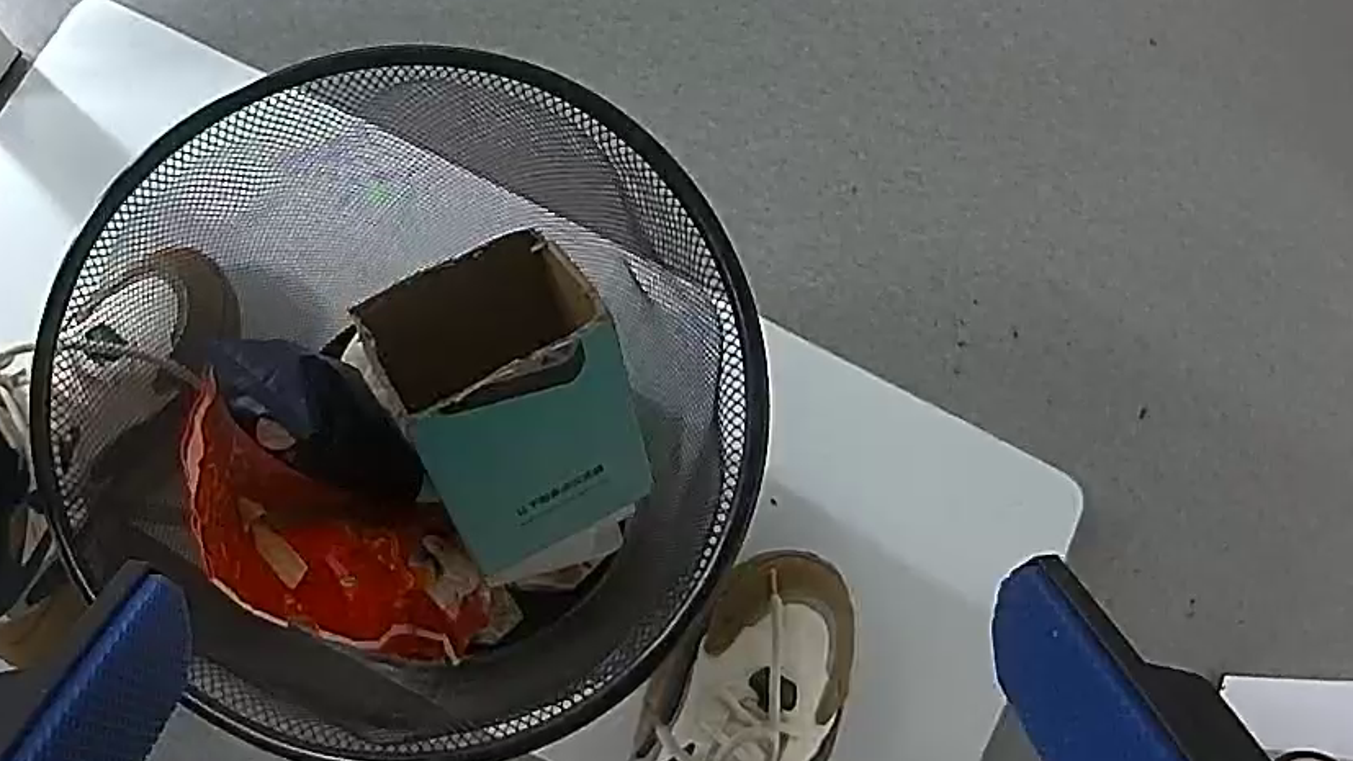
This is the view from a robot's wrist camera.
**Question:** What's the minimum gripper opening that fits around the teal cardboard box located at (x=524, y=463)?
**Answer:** 3.1 inches.

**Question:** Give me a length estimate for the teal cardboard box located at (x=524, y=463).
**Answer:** 4.7 inches.

